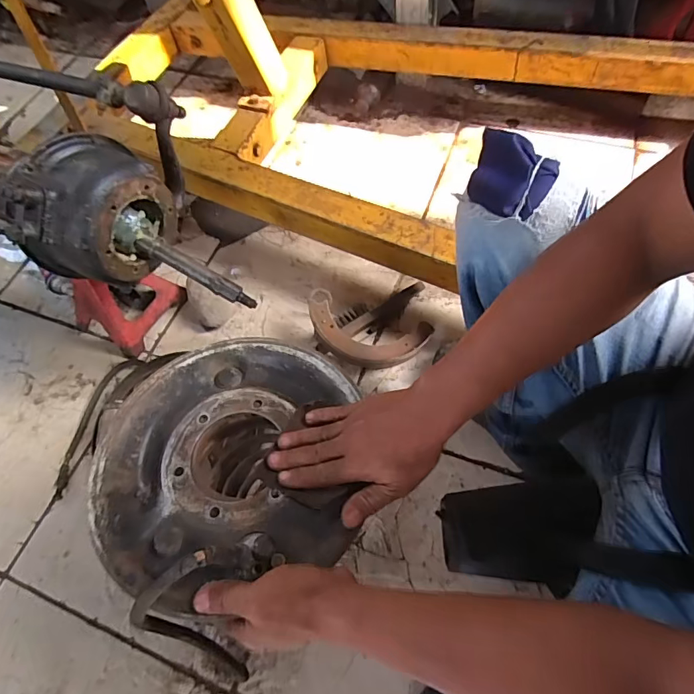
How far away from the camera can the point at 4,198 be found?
51.2cm

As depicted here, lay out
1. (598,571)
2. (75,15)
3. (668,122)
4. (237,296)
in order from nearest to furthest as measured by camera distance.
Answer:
(598,571), (237,296), (668,122), (75,15)

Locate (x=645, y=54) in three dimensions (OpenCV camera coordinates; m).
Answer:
(0.609, -0.595, 0.873)

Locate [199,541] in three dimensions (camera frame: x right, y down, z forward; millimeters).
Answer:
(-130, 172, 408)

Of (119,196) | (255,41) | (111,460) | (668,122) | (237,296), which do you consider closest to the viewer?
(111,460)

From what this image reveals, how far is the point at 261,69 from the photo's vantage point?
895mm

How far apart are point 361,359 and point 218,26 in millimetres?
668

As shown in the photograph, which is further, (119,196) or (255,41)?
(255,41)

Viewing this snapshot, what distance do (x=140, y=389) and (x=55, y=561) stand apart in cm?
43.6

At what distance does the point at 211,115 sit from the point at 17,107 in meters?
0.52

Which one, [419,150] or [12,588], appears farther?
[419,150]

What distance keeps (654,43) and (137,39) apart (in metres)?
1.14

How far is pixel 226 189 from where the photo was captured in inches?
33.53

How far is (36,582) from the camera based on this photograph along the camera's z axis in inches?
27.94

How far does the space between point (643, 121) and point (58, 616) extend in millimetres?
1476

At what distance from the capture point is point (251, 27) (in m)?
0.85

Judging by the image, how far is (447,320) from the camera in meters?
0.85

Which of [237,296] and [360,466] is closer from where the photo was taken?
[360,466]

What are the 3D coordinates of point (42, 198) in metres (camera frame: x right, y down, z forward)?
(-0.347, -0.170, 0.523)

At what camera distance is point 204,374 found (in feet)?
1.68

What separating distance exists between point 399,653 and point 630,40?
3.792 feet

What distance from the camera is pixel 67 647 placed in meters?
0.66

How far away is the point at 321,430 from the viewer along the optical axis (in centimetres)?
44.2
